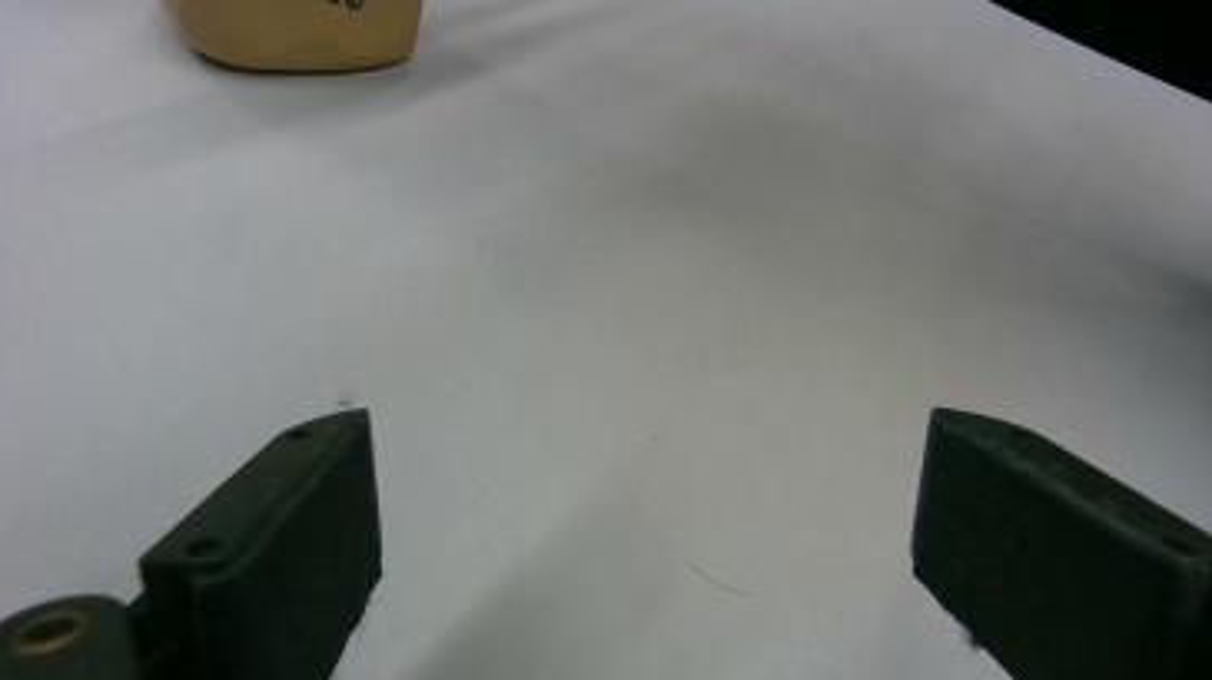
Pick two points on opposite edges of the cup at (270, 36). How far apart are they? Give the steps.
True size: about 7.4 cm
Opposite edges: (180, 36), (416, 36)
Size in pixels = 416 - 180 = 236 px
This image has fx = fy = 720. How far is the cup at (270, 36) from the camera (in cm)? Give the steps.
Depth = focal length * true size / size in pixels = 720 * 7.4 / 236 = 22.6 cm
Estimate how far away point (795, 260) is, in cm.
23.9
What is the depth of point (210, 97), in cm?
22.3
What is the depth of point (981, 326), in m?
0.240
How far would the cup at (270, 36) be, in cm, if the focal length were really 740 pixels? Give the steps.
Depth = focal length * true size / size in pixels = 740 * 7.4 / 236 = 23.2 cm
